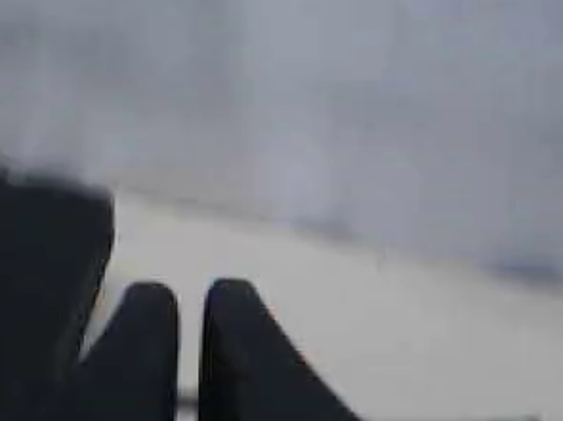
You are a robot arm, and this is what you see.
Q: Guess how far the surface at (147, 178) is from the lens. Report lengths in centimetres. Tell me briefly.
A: Roughly 72.9 centimetres.
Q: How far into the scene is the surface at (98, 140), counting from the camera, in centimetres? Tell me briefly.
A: That's 71.5 centimetres.
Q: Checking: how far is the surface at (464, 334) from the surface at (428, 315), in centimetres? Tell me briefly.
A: Around 2.8 centimetres.
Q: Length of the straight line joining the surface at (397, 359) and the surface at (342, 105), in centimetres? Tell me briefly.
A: About 18.6 centimetres apart.
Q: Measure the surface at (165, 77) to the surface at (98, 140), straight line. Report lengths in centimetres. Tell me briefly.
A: 7.6 centimetres
